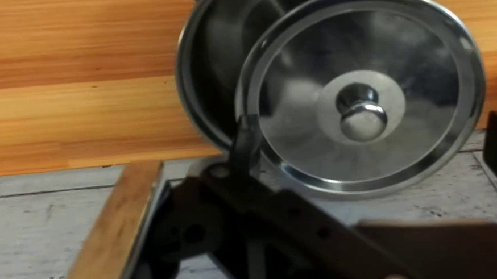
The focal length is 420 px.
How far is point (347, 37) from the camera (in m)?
0.15
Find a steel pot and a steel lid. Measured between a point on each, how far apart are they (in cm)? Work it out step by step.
Steel pot: at (223, 30), depth ≈ 16.1 cm
Steel lid: at (304, 59), depth ≈ 14.9 cm
Offset in the image plane ≈ 3.3 cm
Depth offset = 16.1 − 14.9 = 1.2 cm
Distance = √(offset in the image plane² + depth offset²) = √(3.3² + 1.2²) = 3.5 cm
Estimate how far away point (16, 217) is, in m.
0.19
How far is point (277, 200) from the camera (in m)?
0.10
